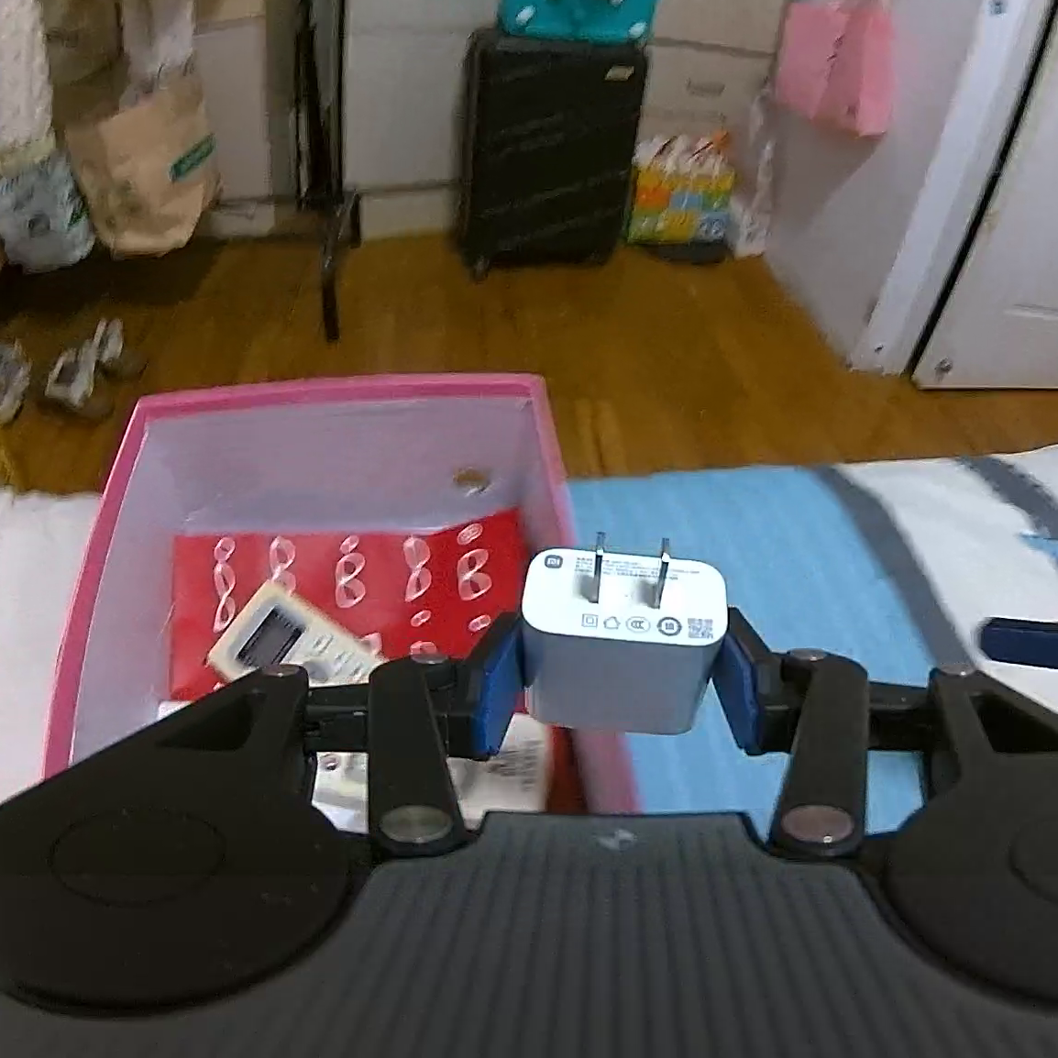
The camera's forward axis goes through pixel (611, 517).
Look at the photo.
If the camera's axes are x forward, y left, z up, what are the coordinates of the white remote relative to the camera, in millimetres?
(299, 158, -85)
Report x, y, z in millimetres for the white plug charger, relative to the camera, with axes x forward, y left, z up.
(132, -2, -36)
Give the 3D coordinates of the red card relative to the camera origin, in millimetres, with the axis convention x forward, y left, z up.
(354, 102, -61)
